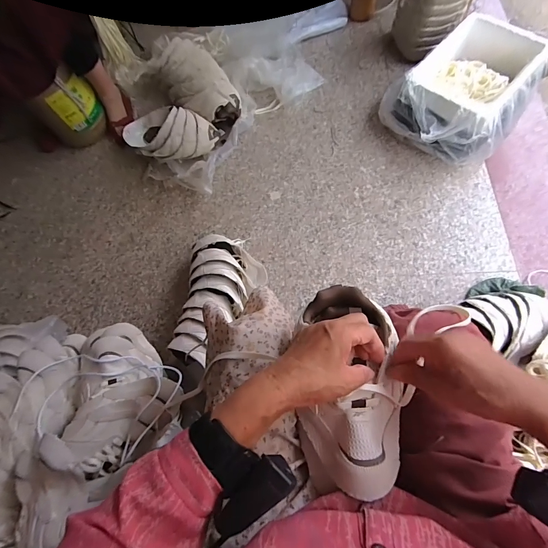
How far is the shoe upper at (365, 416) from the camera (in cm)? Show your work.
Edge pixels: (356, 287), (352, 497)
Physical size: about 24.5 cm
Apparent size = sqrt((356 - 352)^2 + (497 - 287)^2) = 210 px
Focal length: about 320 px
Distance = focal length * physical size / apparent size = 320 * 24.5 / 210 = 37.3 cm
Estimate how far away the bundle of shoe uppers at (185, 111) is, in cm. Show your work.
Edge pixels: (181, 37), (181, 160)
Physical size: about 38.9 cm
Apparent size = 160 - 37 = 123 px
Distance = focal length * physical size / apparent size = 320 * 38.9 / 123 = 101.2 cm
